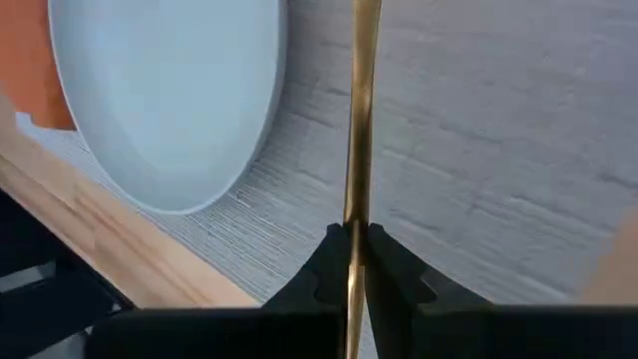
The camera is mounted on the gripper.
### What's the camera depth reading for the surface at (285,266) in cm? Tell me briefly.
Measured from the camera, the surface at (285,266) is 18.6 centimetres away.

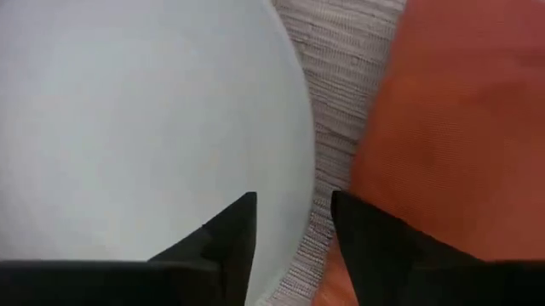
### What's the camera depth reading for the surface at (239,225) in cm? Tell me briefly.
Measured from the camera, the surface at (239,225) is 7.3 centimetres away.

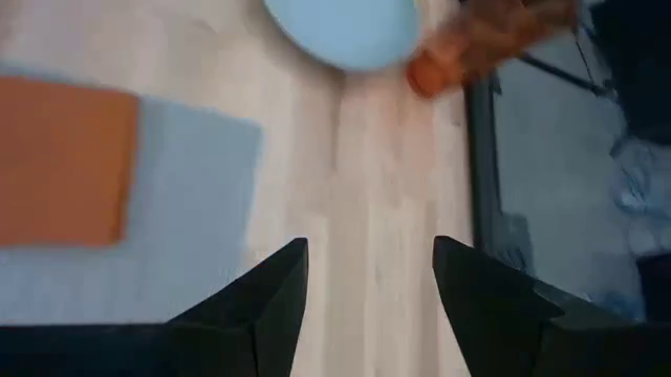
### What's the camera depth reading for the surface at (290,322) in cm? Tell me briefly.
Measured from the camera, the surface at (290,322) is 8.3 centimetres away.

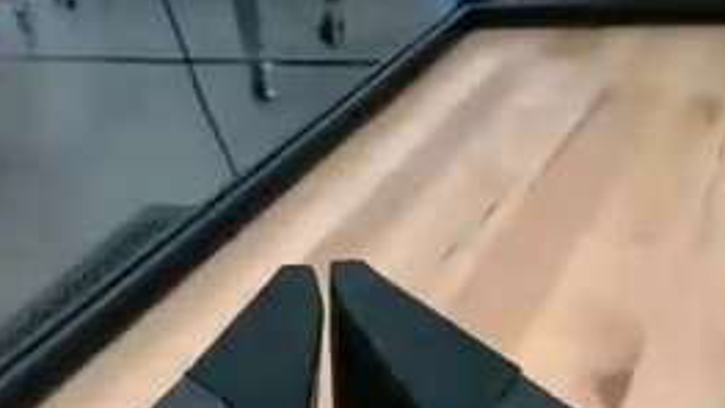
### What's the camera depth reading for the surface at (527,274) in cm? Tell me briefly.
Measured from the camera, the surface at (527,274) is 44.2 centimetres away.

